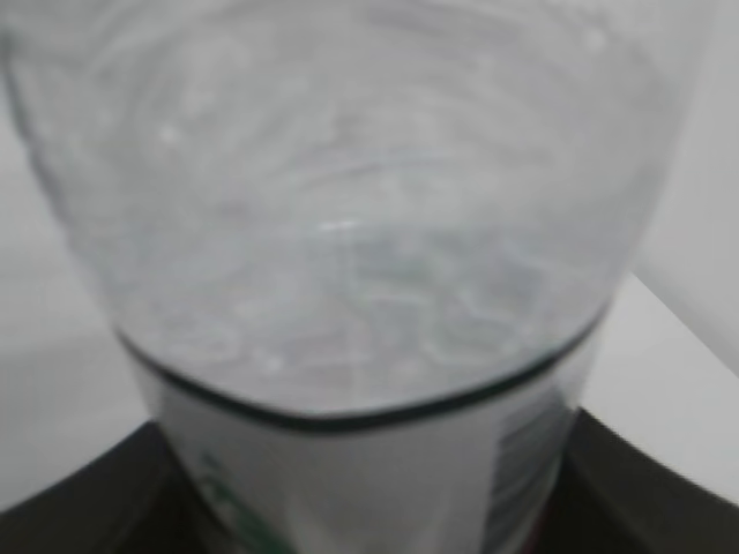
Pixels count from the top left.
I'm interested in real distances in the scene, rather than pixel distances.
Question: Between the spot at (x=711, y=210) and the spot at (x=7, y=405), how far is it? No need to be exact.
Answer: 0.43 m

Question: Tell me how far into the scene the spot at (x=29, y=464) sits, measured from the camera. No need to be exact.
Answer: 0.25 m

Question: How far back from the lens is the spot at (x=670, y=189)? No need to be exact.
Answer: 0.41 m

